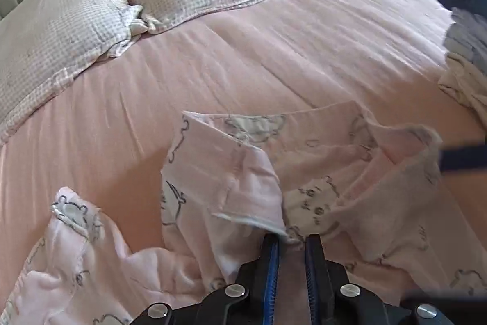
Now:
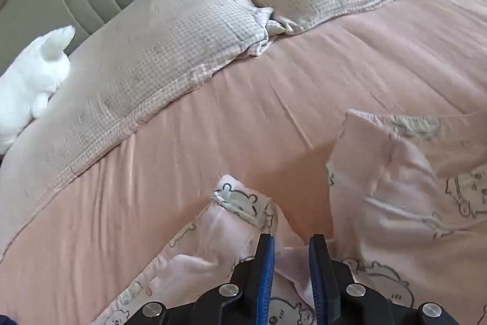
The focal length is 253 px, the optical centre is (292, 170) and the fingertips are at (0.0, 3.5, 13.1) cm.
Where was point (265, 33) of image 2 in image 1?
[128, 33]
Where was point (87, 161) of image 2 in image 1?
out of view
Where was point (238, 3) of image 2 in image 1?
[111, 1]
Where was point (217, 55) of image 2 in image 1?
[79, 57]
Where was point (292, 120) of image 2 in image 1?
[130, 126]
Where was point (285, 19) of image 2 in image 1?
[150, 17]
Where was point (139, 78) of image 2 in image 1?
[10, 84]
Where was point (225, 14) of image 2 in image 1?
[93, 14]
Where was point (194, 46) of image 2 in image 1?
[60, 48]
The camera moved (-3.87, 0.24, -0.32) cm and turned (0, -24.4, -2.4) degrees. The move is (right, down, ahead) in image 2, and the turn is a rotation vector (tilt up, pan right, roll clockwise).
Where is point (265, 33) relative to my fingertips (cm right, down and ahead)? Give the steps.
Same point in image 1: (128, 33)
Lens distortion: too large to triangulate
Depth by eye ≈ 23.5 cm
Right of the camera ≈ -2.7 cm
Down from the camera ≈ -14.3 cm
From the fingertips = (right, down, depth) − fingertips = (-2.7, -14.3, 23.5) − (0.0, 3.5, 13.1) = (-2.7, -17.8, 10.4) cm
Would closing now pinch that exact spot? no
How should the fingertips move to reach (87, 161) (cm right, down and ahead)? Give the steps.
Same point in image 1: out of view, so can't triangulate
Depth by eye ≈ 21.7 cm
Right of the camera ≈ -23.2 cm
Down from the camera ≈ -1.1 cm
From the fingertips = (right, down, depth) − fingertips = (-23.2, -1.1, 21.7) − (0.0, 3.5, 13.1) = (-23.2, -4.6, 8.6) cm
Would closing now pinch that exact spot? no
